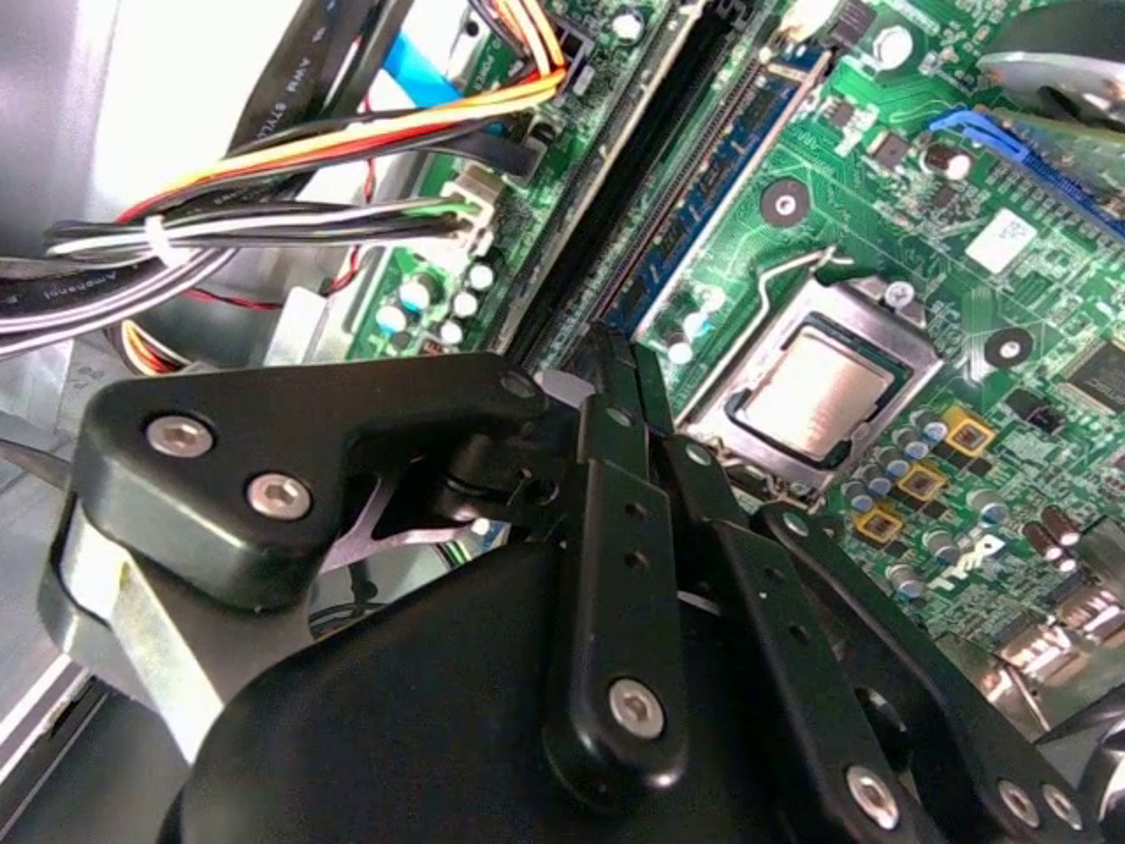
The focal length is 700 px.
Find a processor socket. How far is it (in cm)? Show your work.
Pixel: (798, 400)
Edges: (744, 461), (881, 308)
Span in the image = sqrt((881 - 744)^2 + (461 - 308)^2) = 205 px
True span: about 5.6 cm
Distance from the camera = focal length * true span / span in the image = 700 * 5.6 / 205 = 19.1 cm
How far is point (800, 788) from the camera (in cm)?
6.9
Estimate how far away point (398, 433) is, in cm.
9.7
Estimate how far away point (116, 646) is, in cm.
7.9
